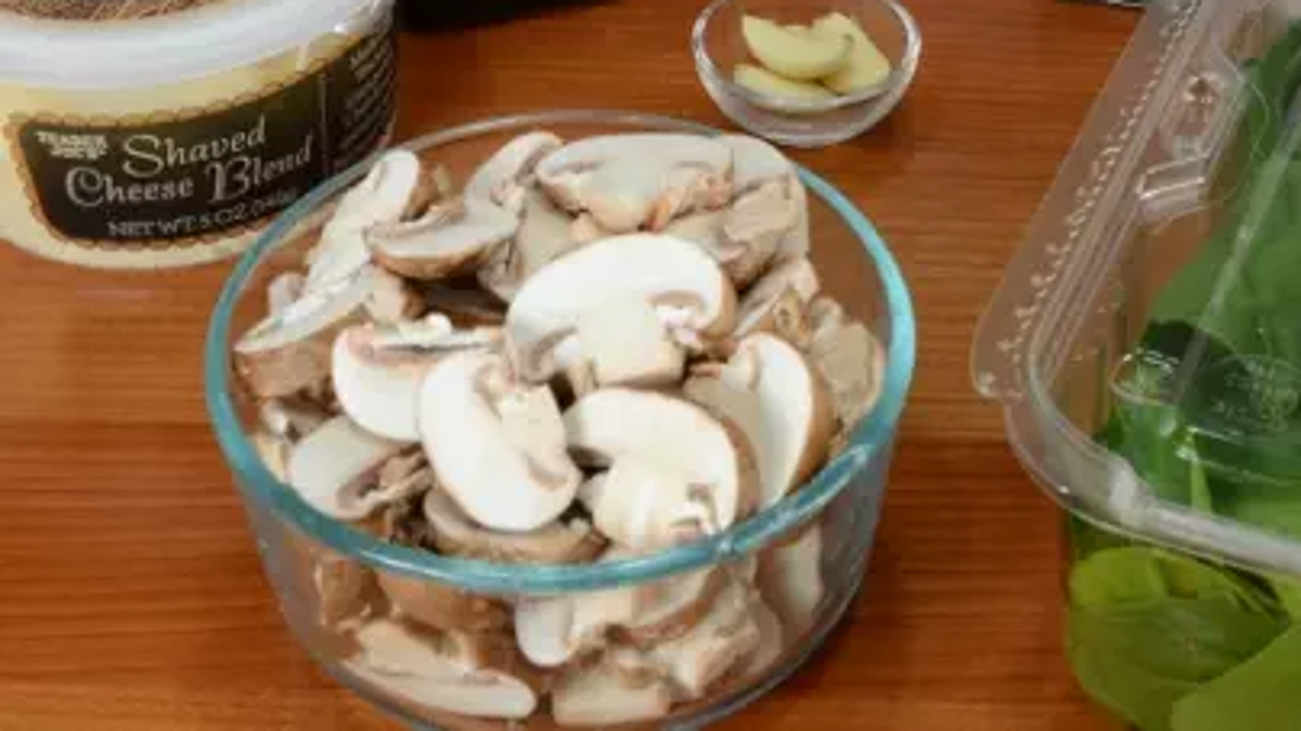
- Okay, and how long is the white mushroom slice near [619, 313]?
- 4.6cm
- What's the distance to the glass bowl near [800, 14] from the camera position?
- 96.0cm
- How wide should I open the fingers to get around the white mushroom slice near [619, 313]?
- 3.0cm
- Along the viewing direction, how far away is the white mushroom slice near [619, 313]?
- 77.6cm
